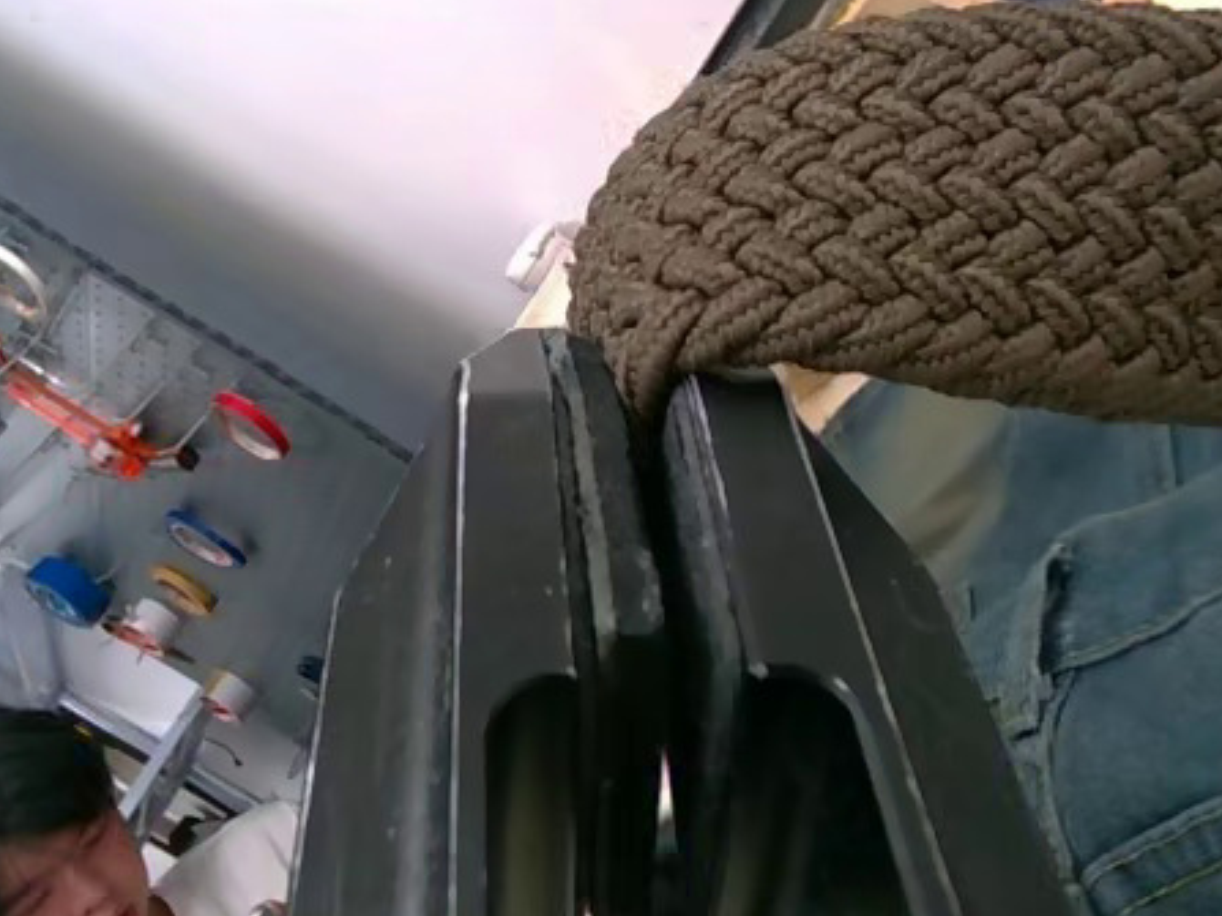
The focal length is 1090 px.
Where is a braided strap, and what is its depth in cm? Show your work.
Position in the image: (1130, 211)
Endpoints: (998, 398), (1018, 5)
Span in pixels = √((1018 - 998)² + (398 - 5)²) = 394 px
Physical span ≈ 3.0 cm
Depth = focal length × physical span / span in pixels = 1090 × 3.0 / 394 = 8.3 cm
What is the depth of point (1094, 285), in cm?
7.9
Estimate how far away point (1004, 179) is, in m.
0.079
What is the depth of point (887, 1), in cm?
52.1
